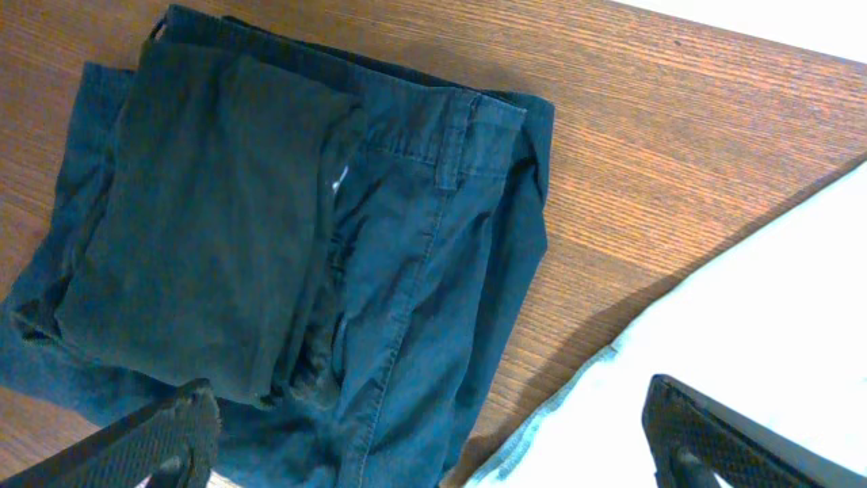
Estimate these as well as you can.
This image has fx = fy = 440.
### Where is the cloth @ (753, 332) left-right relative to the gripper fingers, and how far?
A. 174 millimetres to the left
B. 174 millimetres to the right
B.

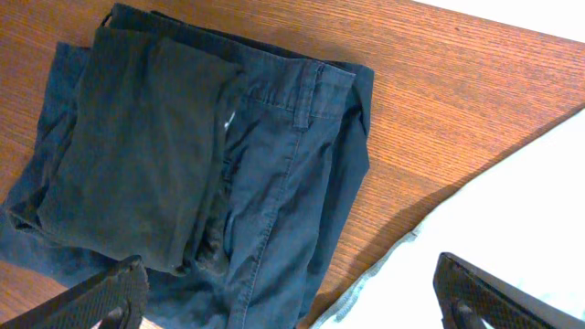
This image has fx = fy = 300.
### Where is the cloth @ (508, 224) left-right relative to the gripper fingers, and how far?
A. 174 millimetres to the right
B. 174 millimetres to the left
A.

